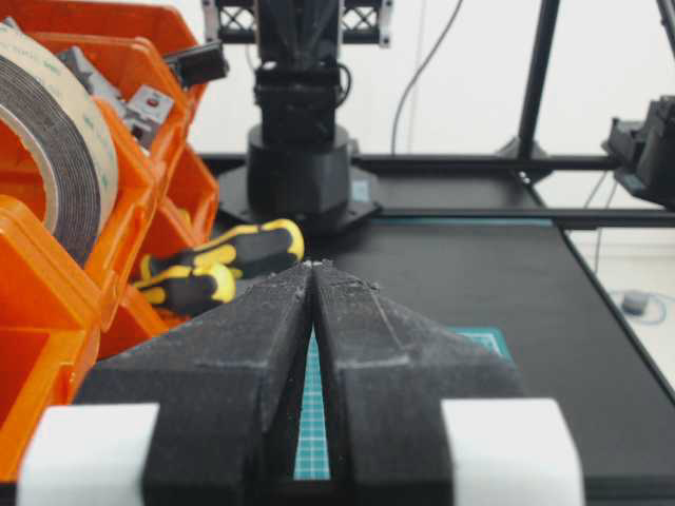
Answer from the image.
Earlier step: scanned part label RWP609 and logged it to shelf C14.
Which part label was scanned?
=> The scanned part label was RWP609.
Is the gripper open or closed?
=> The gripper is closed.
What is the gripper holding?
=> Nothing
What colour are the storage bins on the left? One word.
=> Orange
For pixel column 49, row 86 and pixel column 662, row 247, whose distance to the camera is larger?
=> pixel column 662, row 247
